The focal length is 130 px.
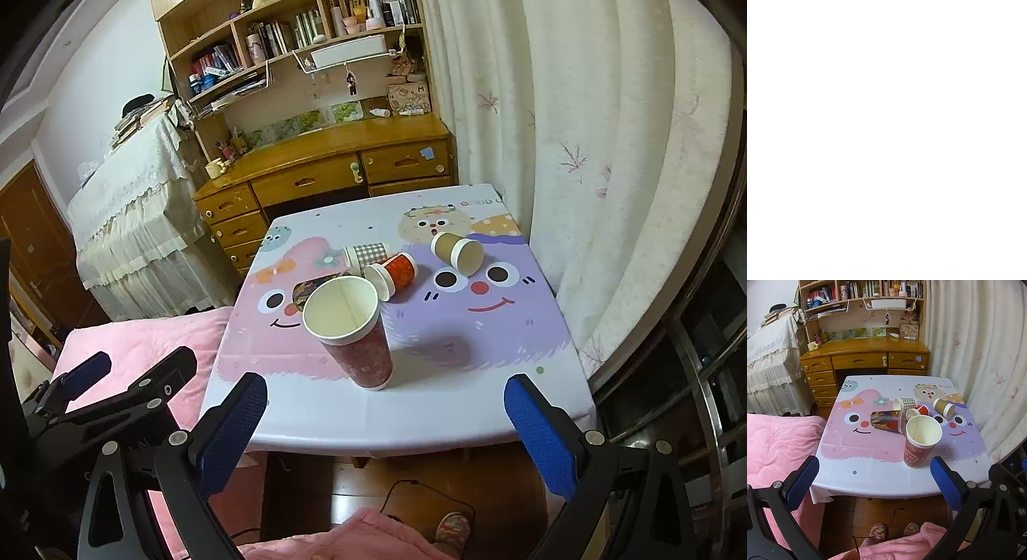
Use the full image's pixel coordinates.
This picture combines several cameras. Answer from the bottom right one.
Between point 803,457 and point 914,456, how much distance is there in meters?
0.597

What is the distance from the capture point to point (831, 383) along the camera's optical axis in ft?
4.302

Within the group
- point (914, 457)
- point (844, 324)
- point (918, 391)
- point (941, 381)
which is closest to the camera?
point (914, 457)

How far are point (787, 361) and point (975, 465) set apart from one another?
1.762 m

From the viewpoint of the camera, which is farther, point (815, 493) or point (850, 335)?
point (850, 335)

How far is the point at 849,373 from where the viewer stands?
126.1 cm

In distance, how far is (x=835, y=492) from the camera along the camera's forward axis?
0.400 metres

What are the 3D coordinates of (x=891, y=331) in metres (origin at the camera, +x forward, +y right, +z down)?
(1.411, 0.082, -1.115)

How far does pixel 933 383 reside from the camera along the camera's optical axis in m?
0.805

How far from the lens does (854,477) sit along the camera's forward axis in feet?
1.356

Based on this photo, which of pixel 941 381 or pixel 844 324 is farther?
pixel 844 324

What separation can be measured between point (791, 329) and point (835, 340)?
0.636 meters

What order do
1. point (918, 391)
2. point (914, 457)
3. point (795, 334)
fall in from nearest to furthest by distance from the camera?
point (914, 457) → point (918, 391) → point (795, 334)

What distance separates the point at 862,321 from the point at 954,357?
4.119 feet

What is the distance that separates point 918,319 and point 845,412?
1425 mm

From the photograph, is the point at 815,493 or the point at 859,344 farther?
the point at 859,344

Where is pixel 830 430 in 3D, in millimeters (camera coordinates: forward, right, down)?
(543, -245, 50)

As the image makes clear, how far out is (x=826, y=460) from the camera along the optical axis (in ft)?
1.469

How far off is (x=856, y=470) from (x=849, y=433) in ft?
0.550

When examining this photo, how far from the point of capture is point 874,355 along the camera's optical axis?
110.5 centimetres

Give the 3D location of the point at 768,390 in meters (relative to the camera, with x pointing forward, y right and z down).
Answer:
(1.186, -1.548, -0.390)

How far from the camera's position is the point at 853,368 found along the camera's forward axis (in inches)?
47.25

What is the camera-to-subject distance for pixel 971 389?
657 mm
